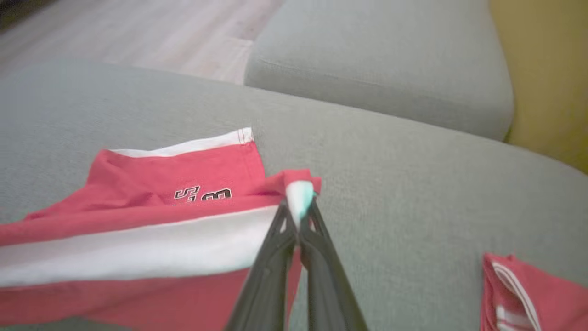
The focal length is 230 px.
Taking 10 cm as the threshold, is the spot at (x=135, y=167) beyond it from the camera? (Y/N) Y
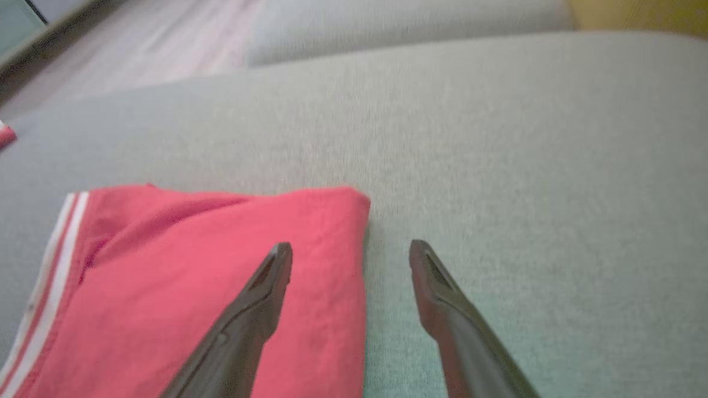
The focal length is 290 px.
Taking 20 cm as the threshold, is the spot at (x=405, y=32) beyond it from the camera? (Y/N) Y
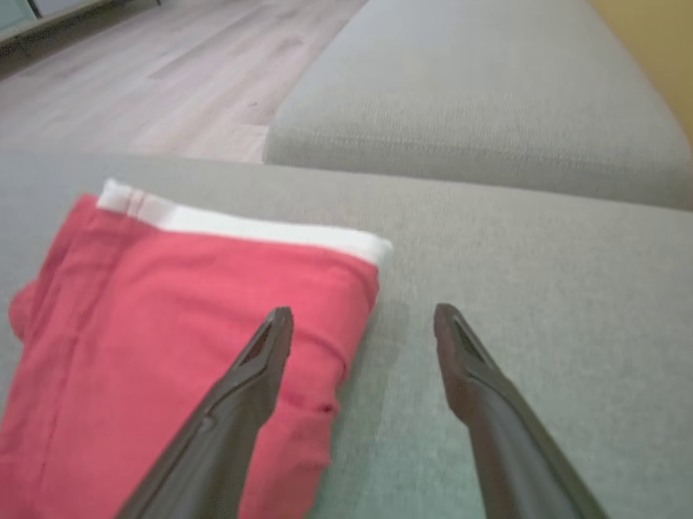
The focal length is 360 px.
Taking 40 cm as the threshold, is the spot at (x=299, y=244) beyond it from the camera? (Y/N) N
